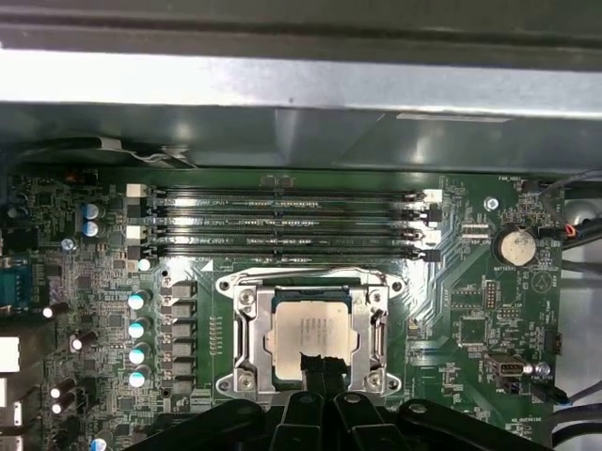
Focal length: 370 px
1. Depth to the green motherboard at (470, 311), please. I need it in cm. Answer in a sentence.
Measured from the camera, the green motherboard at (470, 311) is 21.3cm away.
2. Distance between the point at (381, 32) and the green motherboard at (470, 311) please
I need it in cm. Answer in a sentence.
The green motherboard at (470, 311) lies at a distance from the point at (381, 32) of about 19.7cm.
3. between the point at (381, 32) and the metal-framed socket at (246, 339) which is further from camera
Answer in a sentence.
Of the pair the point at (381, 32) and the metal-framed socket at (246, 339), the one farther out is the metal-framed socket at (246, 339).
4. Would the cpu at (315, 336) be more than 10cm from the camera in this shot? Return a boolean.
True
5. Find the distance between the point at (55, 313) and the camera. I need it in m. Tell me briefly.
The point at (55, 313) sits 0.191m from the camera.
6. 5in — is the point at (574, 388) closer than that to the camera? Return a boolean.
False
